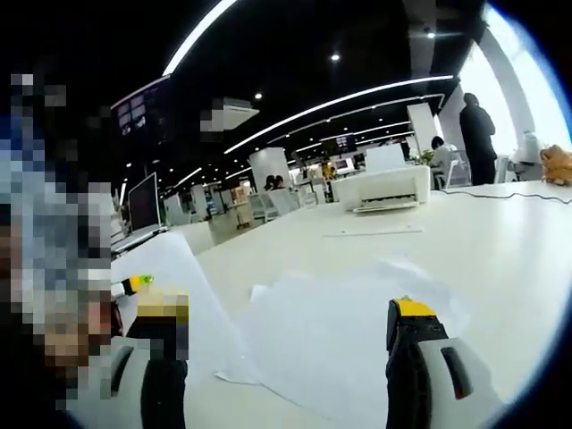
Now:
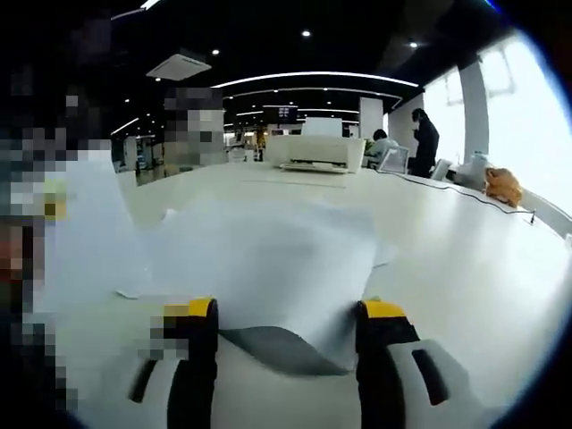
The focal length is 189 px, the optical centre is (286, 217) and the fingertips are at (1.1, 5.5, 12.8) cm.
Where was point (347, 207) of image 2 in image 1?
[422, 263]
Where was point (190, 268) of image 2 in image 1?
[283, 355]
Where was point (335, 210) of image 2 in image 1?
[412, 269]
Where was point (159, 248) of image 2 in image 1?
[251, 332]
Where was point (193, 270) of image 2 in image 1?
[285, 357]
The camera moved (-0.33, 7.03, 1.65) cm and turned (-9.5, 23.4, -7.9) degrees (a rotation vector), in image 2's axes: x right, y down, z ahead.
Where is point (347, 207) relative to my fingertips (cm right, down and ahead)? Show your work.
Same point in image 1: (422, 263)
Lens distortion: too large to triangulate
Depth by eye ≈ 31.8 cm
Right of the camera ≈ 10.6 cm
Down from the camera ≈ -1.6 cm
Offset = (right, down, depth) − fingertips = (10.6, -1.6, 31.8) − (1.1, 5.5, 12.8) = (9.5, -7.1, 19.0) cm
Between the fingers? no
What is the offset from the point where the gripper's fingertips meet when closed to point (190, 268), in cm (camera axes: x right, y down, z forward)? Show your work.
Same point in image 1: (283, 355)
Lens distortion: too large to triangulate
Depth by eye ≈ 15.6 cm
Right of the camera ≈ -9.0 cm
Down from the camera ≈ 4.8 cm
Offset = (right, down, depth) − fingertips = (-9.0, 4.8, 15.6) − (1.1, 5.5, 12.8) = (-10.1, -0.7, 2.8) cm
Between the fingers? no
